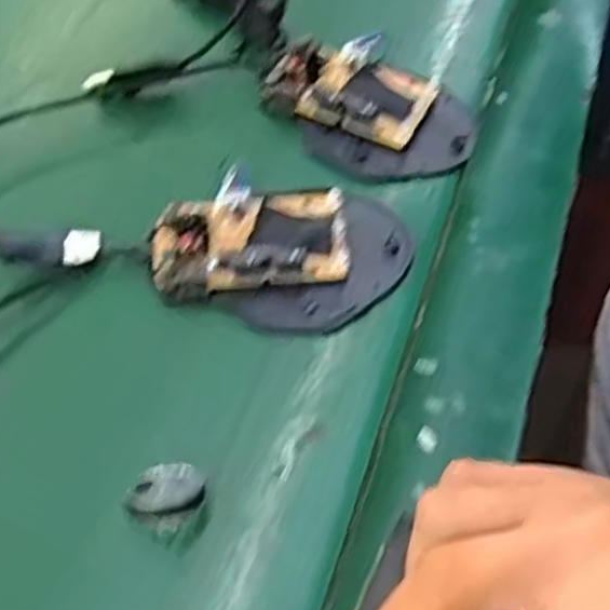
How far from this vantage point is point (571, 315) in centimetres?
104.3

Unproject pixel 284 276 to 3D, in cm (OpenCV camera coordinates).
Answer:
(-0.7, -1.2, 35.2)

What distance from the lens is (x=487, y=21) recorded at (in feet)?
1.459

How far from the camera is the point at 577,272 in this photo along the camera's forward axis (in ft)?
3.351

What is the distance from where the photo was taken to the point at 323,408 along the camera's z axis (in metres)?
0.327

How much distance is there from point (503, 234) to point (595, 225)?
2.246ft

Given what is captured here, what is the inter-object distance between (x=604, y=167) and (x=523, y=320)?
0.688m

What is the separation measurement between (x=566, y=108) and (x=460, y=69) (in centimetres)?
6.0

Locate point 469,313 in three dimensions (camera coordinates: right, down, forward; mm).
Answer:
(68, 4, 340)

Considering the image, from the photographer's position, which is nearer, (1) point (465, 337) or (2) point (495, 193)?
(1) point (465, 337)

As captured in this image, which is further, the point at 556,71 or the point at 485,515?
the point at 556,71

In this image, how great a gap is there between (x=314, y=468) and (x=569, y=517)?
10.2 cm

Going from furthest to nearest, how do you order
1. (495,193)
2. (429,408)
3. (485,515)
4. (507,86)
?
(507,86), (495,193), (429,408), (485,515)

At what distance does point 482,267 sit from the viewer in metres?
0.354

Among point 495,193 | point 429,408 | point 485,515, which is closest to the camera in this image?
point 485,515

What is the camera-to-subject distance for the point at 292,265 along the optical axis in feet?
1.149

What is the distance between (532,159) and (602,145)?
607 mm

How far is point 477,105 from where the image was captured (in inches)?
16.37

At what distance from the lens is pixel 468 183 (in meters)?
0.387

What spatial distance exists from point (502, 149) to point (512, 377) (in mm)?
126

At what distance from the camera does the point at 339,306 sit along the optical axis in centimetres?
35.0

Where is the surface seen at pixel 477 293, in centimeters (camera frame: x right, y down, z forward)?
(7.3, -0.5, 34.6)

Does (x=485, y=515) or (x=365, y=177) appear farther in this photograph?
(x=365, y=177)
